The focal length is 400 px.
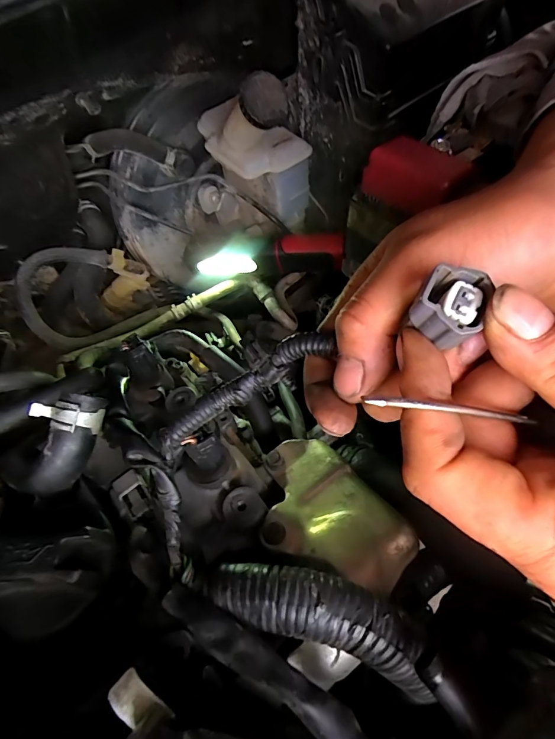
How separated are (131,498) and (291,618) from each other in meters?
0.108

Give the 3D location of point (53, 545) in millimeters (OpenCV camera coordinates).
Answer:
(-103, 81, 183)

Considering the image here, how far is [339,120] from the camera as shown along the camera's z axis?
325mm

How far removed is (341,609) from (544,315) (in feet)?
0.457

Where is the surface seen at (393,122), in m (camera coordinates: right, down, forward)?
(0.090, -0.191, 0.306)

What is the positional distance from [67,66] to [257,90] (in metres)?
0.122

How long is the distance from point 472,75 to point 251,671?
0.390 m

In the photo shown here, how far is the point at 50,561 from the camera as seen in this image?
0.584 ft

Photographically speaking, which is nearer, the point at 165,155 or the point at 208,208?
the point at 165,155

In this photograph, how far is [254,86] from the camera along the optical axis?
10.69 inches

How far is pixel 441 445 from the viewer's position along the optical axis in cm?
11.7

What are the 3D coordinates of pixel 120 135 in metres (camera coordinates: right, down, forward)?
(-0.144, -0.216, 0.365)

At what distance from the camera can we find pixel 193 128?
408 mm

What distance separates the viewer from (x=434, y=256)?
0.137 m

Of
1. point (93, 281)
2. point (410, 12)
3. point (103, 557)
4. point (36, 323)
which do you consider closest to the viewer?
point (103, 557)

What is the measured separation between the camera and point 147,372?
28.2 cm

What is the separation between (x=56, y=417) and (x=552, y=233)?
20.8cm

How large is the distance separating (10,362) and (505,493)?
0.395m

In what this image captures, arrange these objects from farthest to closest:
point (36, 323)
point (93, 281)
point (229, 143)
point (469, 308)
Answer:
point (93, 281) > point (36, 323) > point (229, 143) > point (469, 308)

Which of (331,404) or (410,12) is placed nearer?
(331,404)

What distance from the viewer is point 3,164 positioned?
0.333 meters

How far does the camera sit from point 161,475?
0.613 feet

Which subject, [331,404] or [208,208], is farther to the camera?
[208,208]
